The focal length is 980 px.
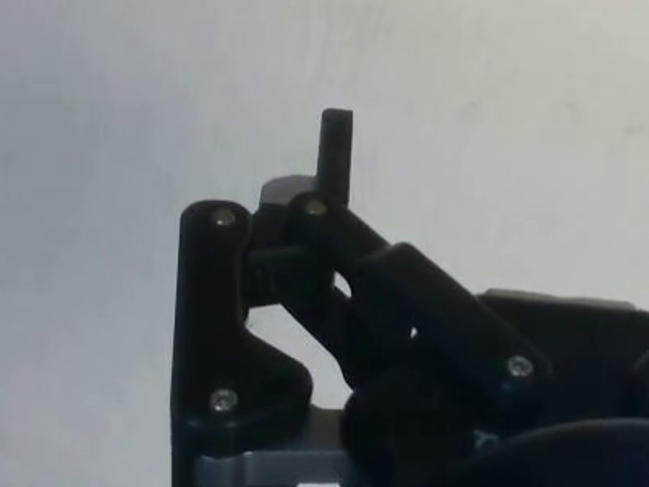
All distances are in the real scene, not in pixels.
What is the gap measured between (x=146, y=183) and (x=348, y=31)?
0.137m

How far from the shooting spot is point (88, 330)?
59.0cm

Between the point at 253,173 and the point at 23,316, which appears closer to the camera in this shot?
the point at 253,173

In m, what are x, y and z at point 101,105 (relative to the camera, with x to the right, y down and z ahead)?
(-0.110, -0.068, 0.501)

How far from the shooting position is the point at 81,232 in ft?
1.794

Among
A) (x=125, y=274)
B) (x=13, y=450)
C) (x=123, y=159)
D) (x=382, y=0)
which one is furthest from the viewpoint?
(x=13, y=450)

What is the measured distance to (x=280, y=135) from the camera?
1.665 feet

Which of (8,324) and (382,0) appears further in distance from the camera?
(8,324)

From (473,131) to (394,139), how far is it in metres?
0.041

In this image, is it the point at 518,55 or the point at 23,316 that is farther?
the point at 23,316

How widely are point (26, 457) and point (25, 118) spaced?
0.256m

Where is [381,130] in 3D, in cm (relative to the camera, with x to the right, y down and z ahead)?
(2.9, -5.8, 50.5)

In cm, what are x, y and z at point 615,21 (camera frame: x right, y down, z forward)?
(13.8, -10.4, 46.8)

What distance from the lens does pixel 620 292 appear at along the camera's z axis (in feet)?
1.844

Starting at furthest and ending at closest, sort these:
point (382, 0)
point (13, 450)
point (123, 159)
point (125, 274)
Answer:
point (13, 450) > point (125, 274) > point (123, 159) > point (382, 0)

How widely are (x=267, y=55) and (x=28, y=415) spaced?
0.297 m

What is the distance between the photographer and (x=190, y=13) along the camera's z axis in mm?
471

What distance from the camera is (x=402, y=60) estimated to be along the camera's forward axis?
0.482 m

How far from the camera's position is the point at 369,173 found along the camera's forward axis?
20.47 inches

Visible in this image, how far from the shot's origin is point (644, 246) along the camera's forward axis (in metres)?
0.544

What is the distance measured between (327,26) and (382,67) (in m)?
0.033

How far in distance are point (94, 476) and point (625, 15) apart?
1.460ft

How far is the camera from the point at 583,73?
19.02 inches
